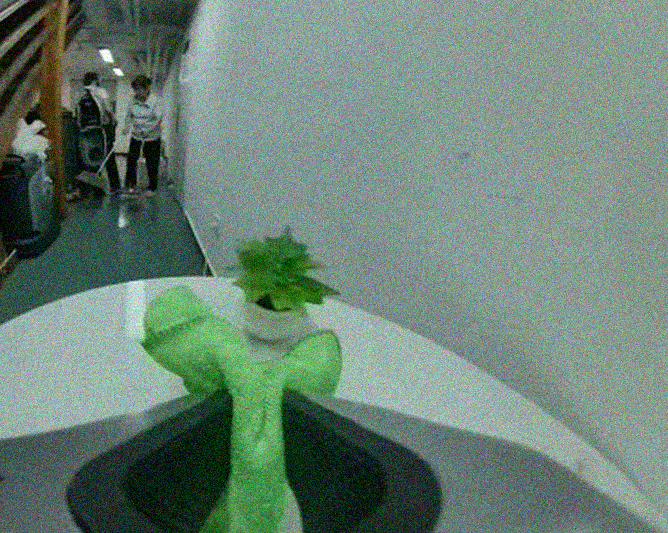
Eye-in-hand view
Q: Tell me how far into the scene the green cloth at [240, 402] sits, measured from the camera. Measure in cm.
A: 9.8 cm
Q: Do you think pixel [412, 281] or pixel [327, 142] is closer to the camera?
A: pixel [412, 281]
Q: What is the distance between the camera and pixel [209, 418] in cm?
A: 8.0 cm
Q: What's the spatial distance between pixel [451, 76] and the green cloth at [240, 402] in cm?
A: 46.9 cm
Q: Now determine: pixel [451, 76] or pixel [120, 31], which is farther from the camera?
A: pixel [120, 31]
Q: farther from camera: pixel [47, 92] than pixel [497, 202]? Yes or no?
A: yes
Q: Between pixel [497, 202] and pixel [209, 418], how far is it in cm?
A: 38.3 cm
